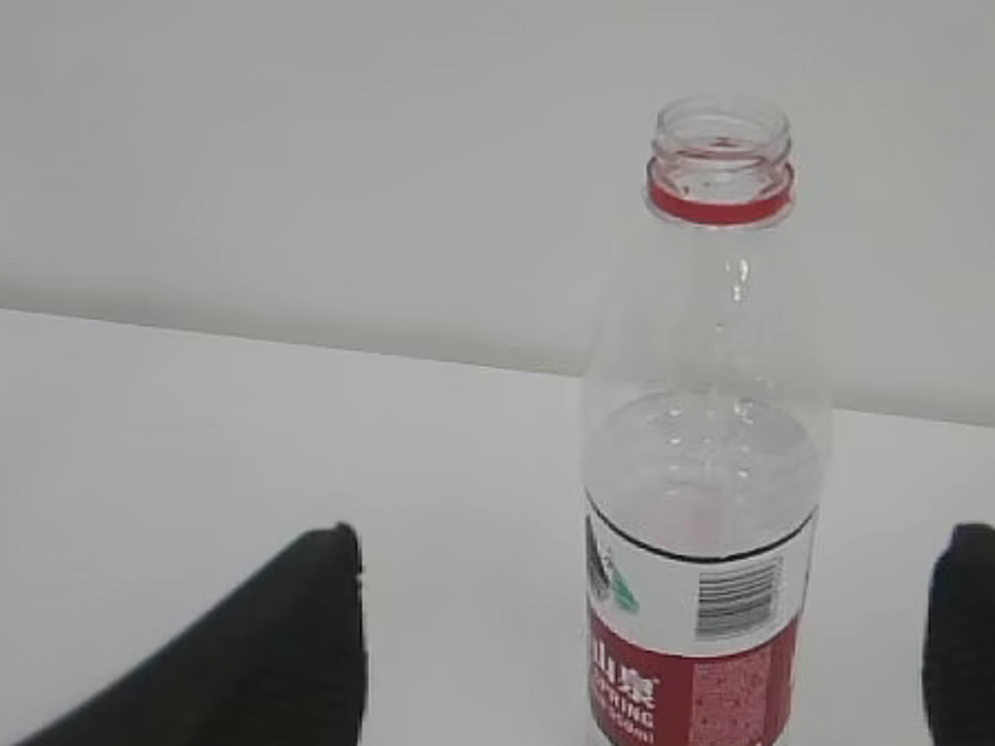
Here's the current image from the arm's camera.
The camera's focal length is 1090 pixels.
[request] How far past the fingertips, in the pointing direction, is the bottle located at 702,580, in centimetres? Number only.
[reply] 12
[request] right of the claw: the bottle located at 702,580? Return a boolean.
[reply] True
